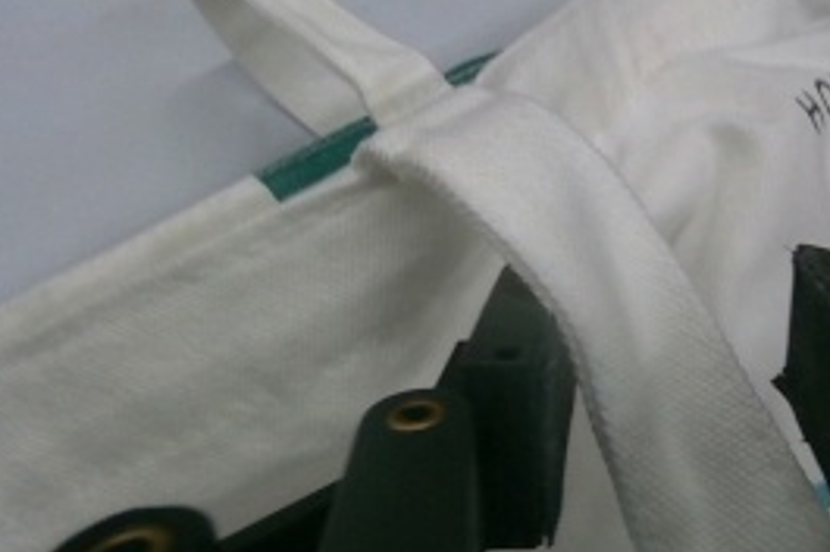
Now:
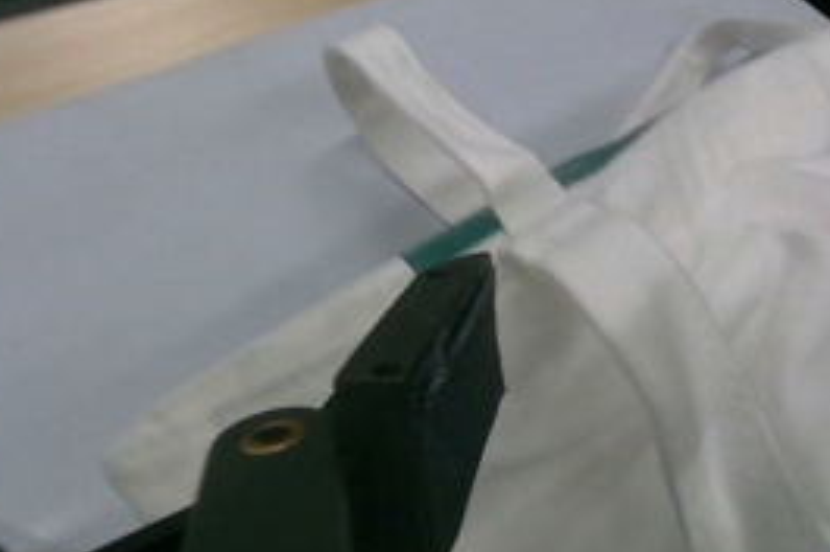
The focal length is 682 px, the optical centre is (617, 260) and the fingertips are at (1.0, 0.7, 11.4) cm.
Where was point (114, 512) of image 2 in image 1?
out of view
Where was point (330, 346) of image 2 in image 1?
[152, 277]
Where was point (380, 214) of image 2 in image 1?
[262, 147]
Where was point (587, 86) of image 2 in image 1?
[504, 1]
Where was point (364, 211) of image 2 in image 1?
[244, 145]
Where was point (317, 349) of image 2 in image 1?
[134, 282]
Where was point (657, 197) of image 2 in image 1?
[569, 91]
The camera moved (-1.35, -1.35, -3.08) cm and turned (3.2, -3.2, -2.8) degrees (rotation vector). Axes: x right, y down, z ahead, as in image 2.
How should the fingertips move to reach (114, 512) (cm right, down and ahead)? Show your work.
Same point in image 1: out of view, so can't triangulate
Depth: about 20.3 cm
Right of the camera: about -15.2 cm
Down from the camera: about 7.6 cm
Offset = (right, down, depth) - fingertips = (-15.2, 7.6, 20.3) - (1.0, 0.7, 11.4) = (-16.2, 6.9, 8.9) cm
Is that point where the fingertips would close? no
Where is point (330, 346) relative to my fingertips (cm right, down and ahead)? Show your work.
Same point in image 1: (152, 277)
Lens distortion: small
With the camera's turn undone = (152, 277) rotated by (-3.2, 3.2, 2.8) degrees = (204, 293)
Shift in x = 204 - 330 = -126 px
Pixels from centre = 204 - 617 = -413 px
Depth = (focal length * move right - pixels from centre * move ahead) / shift = (682 * (-1.35) - (-413) * (-3.08)) / (-126) = (-920.7 - 1272.04) / (-126) = -2192.74 / (-126) = 17.4 cm
Right of the camera = (x - centre x) * depth / focal length = (330 - 617) * 17.4 / 682 = -7.3 cm
Down from the camera = (y - centre y) * depth / focal length = (346 - 260) * 17.4 / 682 = 2.2 cm
Offset = (right, down, depth) - fingertips = (-7.3, 2.2, 17.4) - (1.0, 0.7, 11.4) = (-8.3, 1.5, 6.0) cm
Is that point where the fingertips would close? no
